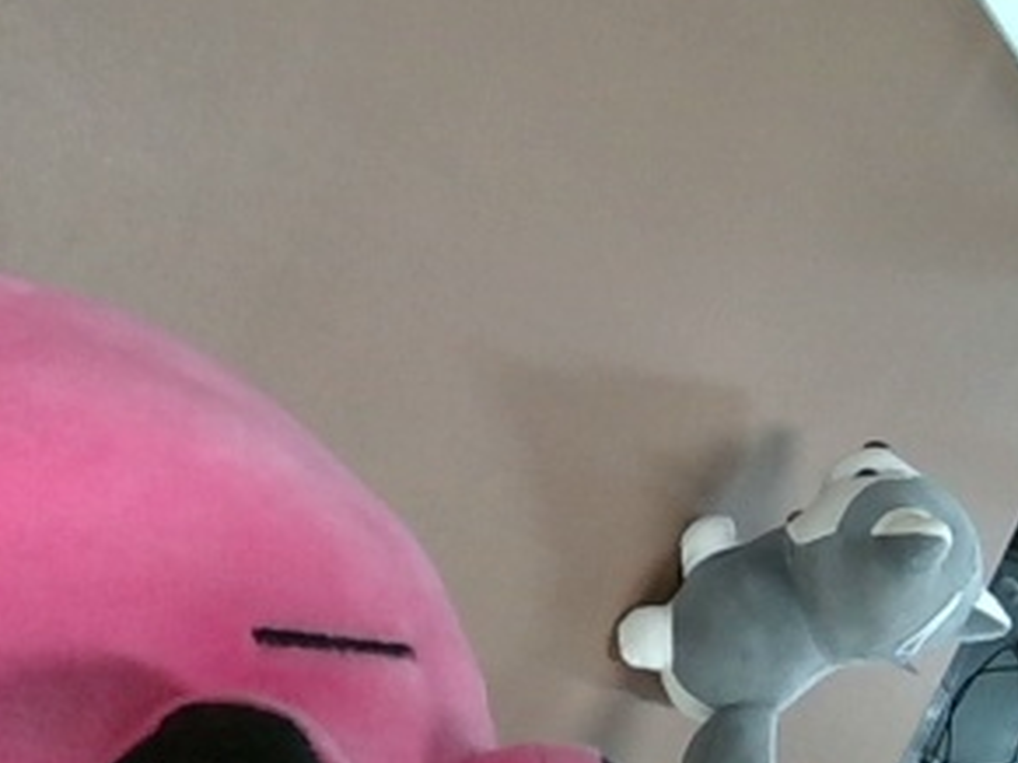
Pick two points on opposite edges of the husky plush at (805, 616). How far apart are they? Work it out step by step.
True span: about 19.2 cm
Opposite edges: (694, 716), (947, 490)
Span in pixels = sqrt((947 - 694)^2 + (716 - 490)^2) = 339 px
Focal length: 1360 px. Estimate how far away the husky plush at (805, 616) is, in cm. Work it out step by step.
Distance = focal length * true span / span in pixels = 1360 * 19.2 / 339 = 77.0 cm
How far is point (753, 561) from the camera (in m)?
0.781
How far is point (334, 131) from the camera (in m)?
0.599
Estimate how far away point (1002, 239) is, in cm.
94.6
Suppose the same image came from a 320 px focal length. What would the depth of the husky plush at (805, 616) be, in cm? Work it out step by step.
Distance = focal length * true span / span in pixels = 320 * 19.2 / 339 = 18.1 cm
